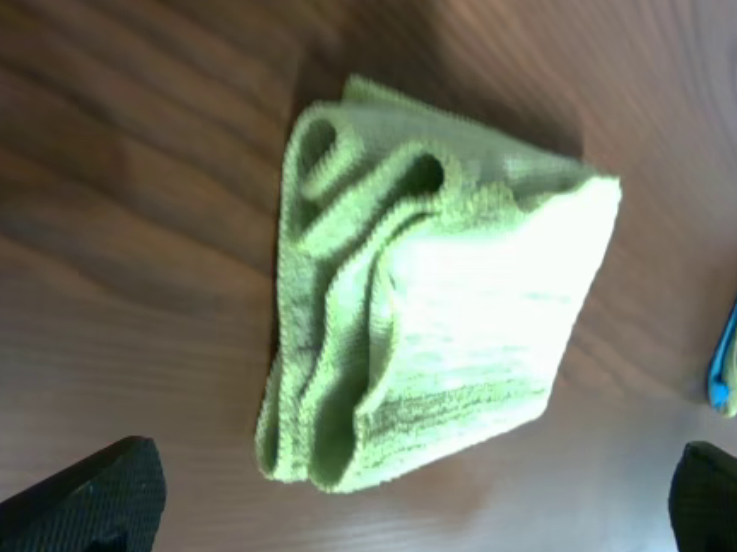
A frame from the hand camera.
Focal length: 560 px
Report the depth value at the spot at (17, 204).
12.3 cm
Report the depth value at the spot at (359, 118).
14.2 cm
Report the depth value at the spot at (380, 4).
16.6 cm
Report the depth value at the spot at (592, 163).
27.5 cm
